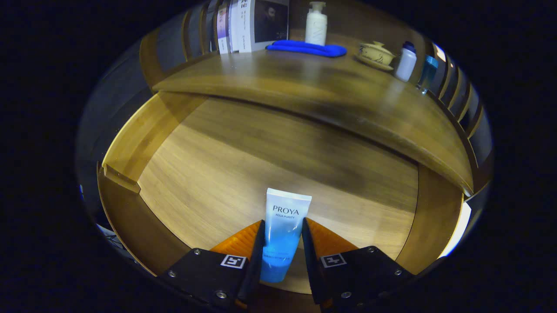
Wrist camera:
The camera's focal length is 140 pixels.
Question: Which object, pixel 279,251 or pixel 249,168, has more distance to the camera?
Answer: Pixel 249,168 is the farther one.

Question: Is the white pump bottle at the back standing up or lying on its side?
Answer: Standing up

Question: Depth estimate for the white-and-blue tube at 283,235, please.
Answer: The white-and-blue tube at 283,235 sits about 4.6 inches away.

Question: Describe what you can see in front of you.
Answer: A blue and white PROYA tube is between the gripper's two jaws in front of a wooden surface, with books, bottles, a lidded cup and a blue object on a raised wooden surface behind.

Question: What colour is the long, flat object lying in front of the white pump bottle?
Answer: Bright blue

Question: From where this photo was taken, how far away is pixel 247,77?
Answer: Approximately 4.5 inches.

